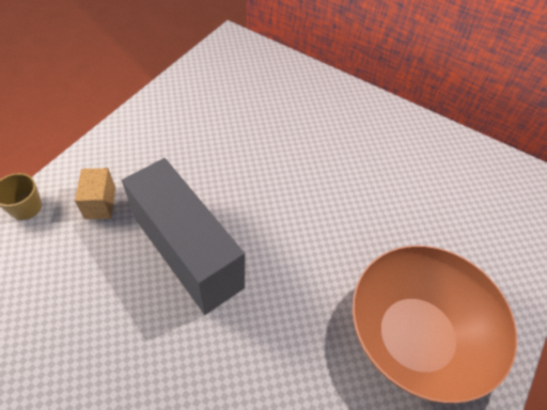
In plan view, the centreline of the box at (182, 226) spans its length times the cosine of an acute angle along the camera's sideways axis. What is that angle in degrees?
52
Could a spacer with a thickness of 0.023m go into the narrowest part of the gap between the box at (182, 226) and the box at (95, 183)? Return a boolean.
true
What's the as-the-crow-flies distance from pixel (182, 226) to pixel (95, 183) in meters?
0.186
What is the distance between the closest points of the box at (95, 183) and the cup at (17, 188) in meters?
0.062
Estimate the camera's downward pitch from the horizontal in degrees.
55
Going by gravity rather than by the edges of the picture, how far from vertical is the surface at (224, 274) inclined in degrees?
0
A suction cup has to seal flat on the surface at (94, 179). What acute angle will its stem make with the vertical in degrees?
0
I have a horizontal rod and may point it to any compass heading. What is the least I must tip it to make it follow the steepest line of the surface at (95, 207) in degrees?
90
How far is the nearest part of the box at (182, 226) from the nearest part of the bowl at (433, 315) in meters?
0.145
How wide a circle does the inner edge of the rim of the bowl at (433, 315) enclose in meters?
0.200
